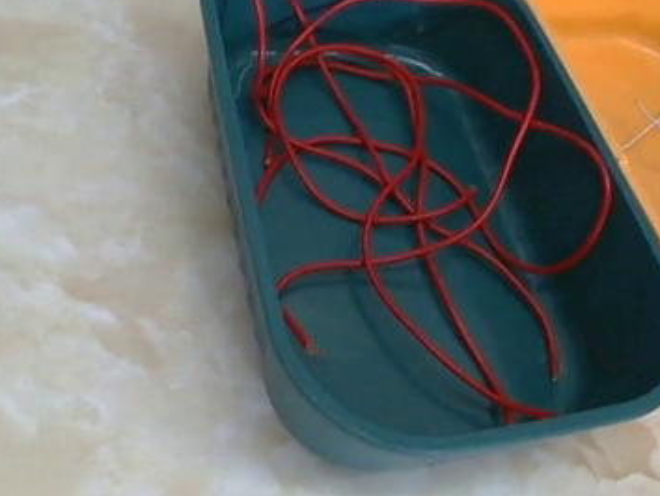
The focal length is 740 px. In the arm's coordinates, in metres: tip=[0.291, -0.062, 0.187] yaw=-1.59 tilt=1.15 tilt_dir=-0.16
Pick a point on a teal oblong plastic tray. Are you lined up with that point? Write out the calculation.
Teal oblong plastic tray: at (371, 399)
Going straight down, the gripper lands: below the image
Error right in the image ≈ 0.064 m
Error up in the image ≈ 0.085 m
Image right, in the arm's axes = (cos(yaw), sin(yaw)) = (cos(-1.59), sin(-1.59)) = (-0.019, -1.000)
Image up, in the arm's axes = (-sin(yaw), cos(yaw)) = (1.000, -0.019)
Move = error right · image right + error up · image up = 0.064 · (-0.019, -1.000) + 0.085 · (1.000, -0.019) = (0.084, -0.066) m
Target = tip + move = (0.291, -0.062) + (0.084, -0.066) = (0.375, -0.128) m
Distance to move = √(0.084² + (-0.066)²) = 0.107 m
Lined up (within 0.02 m)? 0.107 ≥ 0.02, so no
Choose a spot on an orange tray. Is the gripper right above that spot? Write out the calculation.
Orange tray: at (657, 30)
Going straight down, the gripper lands: below the image
Error right in the image ≈ 0.252 m
Error up in the image ≈ 0.341 m
Image right, in the arm's axes = (cos(yaw), sin(yaw)) = (cos(-1.59), sin(-1.59)) = (-0.019, -1.000)
Image up, in the arm's axes = (-sin(yaw), cos(yaw)) = (1.000, -0.019)
Move = error right · image right + error up · image up = 0.252 · (-0.019, -1.000) + 0.341 · (1.000, -0.019) = (0.336, -0.258) m
Target = tip + move = (0.291, -0.062) + (0.336, -0.258) = (0.627, -0.320) m
Distance to move = √(0.336² + (-0.258)²) = 0.424 m
Lined up (within 0.02 m)? 0.424 ≥ 0.02, so no
